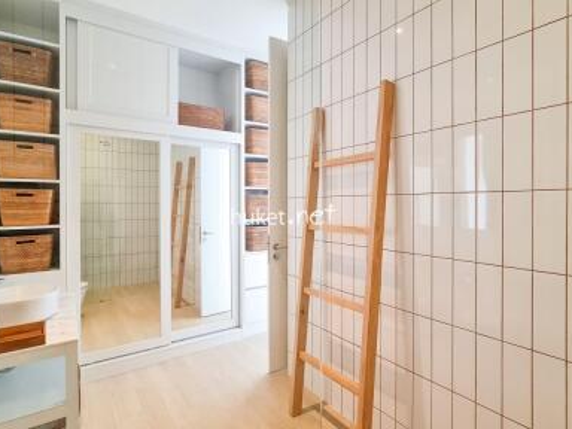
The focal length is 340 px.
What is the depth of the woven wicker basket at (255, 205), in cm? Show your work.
Edges: (256, 193), (256, 218)
Actual size ≈ 24.1 cm
Apparent size = 218 - 193 = 25 px
Depth = focal length · actual size / apparent size = 340 · 24.1 / 25 = 327.8 cm
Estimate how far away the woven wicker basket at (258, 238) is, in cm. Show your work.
Edges: (256, 226), (256, 251)
Actual size ≈ 24.3 cm
Apparent size = 251 - 226 = 25 px
Depth = focal length · actual size / apparent size = 340 · 24.3 / 25 = 330.5 cm
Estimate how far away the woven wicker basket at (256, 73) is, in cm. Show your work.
Edges: (256, 59), (256, 89)
Actual size ≈ 28.1 cm
Apparent size = 89 - 59 = 30 px
Depth = focal length · actual size / apparent size = 340 · 28.1 / 30 = 318.5 cm
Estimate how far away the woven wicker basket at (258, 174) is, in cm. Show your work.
Edges: (256, 161), (256, 186)
Actual size ≈ 24.5 cm
Apparent size = 186 - 161 = 25 px
Depth = focal length · actual size / apparent size = 340 · 24.5 / 25 = 333.2 cm
